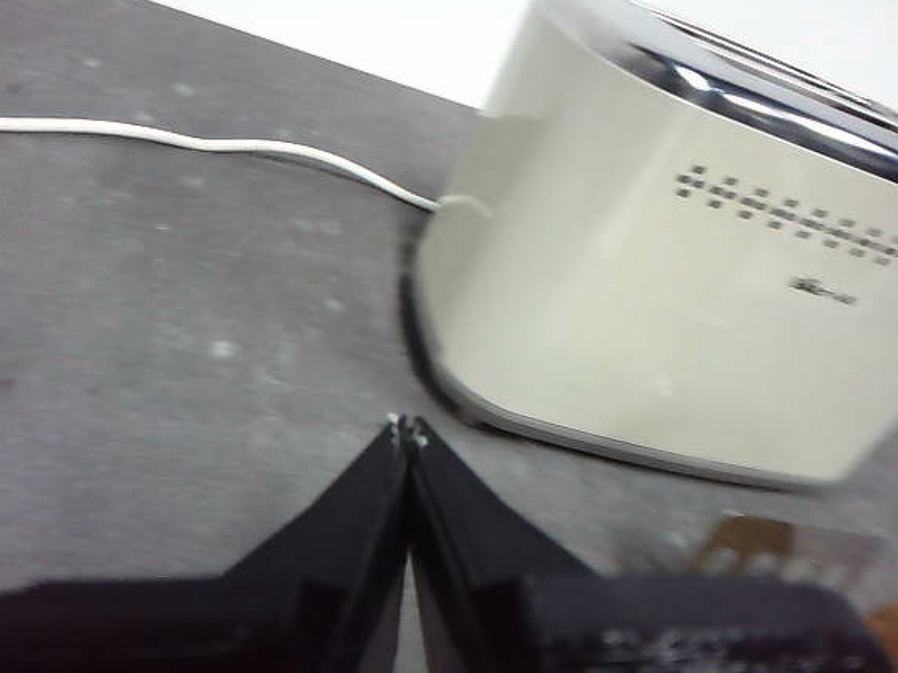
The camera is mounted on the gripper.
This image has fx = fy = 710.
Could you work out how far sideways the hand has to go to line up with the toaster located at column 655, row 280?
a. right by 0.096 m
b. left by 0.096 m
a. right by 0.096 m
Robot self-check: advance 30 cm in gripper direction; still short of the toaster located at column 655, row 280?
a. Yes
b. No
b. No
